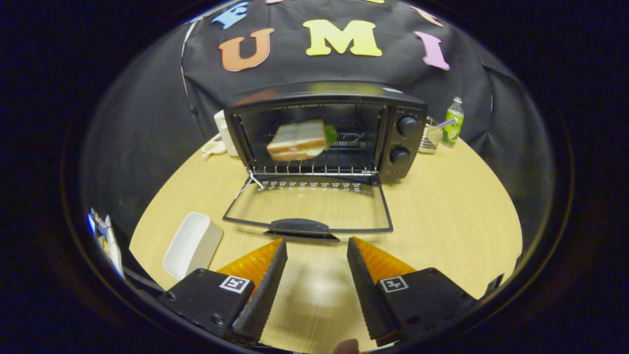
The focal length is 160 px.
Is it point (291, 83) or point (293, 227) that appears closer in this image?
point (293, 227)

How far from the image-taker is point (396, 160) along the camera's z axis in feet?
0.79

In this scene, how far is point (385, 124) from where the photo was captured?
0.21 meters

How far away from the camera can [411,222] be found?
0.760ft

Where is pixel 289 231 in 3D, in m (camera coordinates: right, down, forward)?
(-0.039, 0.081, 0.200)

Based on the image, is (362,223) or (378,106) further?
(362,223)

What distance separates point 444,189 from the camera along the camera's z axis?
0.28m

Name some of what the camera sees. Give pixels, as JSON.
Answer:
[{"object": "wire rack", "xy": [314, 169]}, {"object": "white rectangular dish", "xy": [192, 245]}, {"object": "round wooden counter", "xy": [452, 216]}, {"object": "wire basket", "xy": [431, 135]}, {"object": "toaster oven", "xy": [327, 130]}, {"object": "green bottle", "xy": [452, 123]}]

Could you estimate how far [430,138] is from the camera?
356 millimetres

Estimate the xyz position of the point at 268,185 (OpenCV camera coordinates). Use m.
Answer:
(-0.104, 0.015, 0.315)

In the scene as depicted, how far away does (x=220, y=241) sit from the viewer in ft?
0.70

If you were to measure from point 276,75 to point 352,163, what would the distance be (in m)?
0.66

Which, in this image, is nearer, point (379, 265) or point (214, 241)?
point (379, 265)

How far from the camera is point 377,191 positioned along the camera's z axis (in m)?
0.30

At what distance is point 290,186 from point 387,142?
20.8 cm

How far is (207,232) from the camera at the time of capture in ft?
0.61

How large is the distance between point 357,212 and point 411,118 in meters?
0.20

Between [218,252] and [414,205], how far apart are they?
0.36 m
